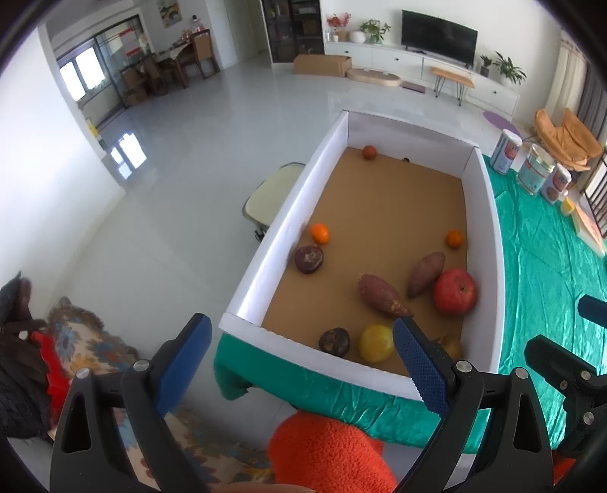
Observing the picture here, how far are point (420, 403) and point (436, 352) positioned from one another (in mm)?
258

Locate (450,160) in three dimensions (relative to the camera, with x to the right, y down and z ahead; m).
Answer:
(0.330, -0.199, 0.410)

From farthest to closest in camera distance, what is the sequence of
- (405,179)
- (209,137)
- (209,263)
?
(209,137), (209,263), (405,179)

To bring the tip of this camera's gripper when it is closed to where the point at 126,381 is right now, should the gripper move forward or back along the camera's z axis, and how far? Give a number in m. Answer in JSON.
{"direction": "back", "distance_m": 0.078}

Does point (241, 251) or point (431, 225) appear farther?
point (241, 251)

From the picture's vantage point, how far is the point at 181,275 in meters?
1.008

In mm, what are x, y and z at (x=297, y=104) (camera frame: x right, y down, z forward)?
(-21, -1283, 1773)

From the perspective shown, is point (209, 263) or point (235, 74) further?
point (235, 74)

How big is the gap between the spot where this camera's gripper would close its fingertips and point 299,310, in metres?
0.204

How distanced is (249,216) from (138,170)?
1.520m

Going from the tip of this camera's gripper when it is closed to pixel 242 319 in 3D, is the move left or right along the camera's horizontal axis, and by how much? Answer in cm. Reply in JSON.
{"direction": "left", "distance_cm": 6.0}

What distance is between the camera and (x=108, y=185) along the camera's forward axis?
1201mm

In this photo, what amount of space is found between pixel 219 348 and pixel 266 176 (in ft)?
3.772

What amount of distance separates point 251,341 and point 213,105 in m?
2.574

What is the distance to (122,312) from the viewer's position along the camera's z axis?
36.10 inches

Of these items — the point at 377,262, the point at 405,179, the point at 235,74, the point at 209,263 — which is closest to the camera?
the point at 377,262

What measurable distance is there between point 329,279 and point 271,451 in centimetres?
26.5

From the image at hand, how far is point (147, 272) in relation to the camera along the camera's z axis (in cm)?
102.5

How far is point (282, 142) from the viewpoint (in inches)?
58.26

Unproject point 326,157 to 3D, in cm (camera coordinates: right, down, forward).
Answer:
(4.5, -16.1, 38.0)

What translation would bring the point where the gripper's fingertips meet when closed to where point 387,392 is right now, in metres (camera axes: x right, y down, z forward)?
(0.081, 0.096, 0.046)

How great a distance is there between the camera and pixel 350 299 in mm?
328

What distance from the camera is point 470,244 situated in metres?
0.333

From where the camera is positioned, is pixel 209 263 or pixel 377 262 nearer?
pixel 377 262

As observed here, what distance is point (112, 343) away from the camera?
0.567 meters

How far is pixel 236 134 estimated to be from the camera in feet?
5.287

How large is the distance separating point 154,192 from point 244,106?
1.208 meters
